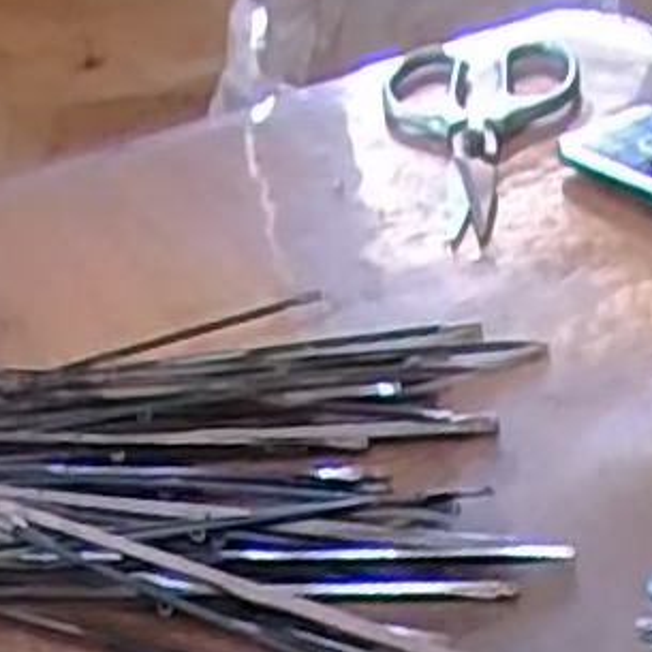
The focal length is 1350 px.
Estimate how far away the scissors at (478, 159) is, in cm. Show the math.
Opposite edges: (453, 53), (453, 252)
Actual size parallel to the image plane ≈ 9.1 cm
Size in pixels = 252 − 53 = 199 px
Distance from the camera = focal length × actual size ÷ size in pixels = 1350 × 9.1 ÷ 199 = 61.7 cm
